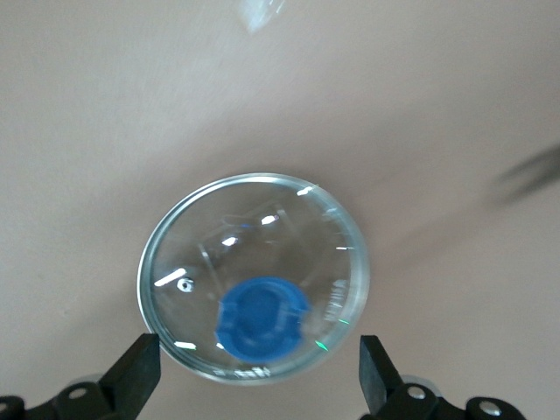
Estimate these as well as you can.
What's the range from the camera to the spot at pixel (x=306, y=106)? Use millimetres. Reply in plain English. The spot at pixel (x=306, y=106) has a depth from the camera of 239 millimetres.
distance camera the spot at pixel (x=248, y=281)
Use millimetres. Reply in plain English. From where the picture was taken, the spot at pixel (x=248, y=281) is about 216 millimetres away.
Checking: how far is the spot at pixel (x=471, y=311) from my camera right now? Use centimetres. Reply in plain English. Looking through the camera, the spot at pixel (x=471, y=311) is about 30.7 centimetres away.
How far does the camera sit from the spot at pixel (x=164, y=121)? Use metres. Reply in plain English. The estimated depth of the spot at pixel (x=164, y=121) from the camera is 0.226 metres.
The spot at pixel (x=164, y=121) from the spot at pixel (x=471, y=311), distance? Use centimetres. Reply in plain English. The vector from the spot at pixel (x=164, y=121) to the spot at pixel (x=471, y=311) has a length of 30.3 centimetres.
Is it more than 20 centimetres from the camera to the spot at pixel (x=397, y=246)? Yes.
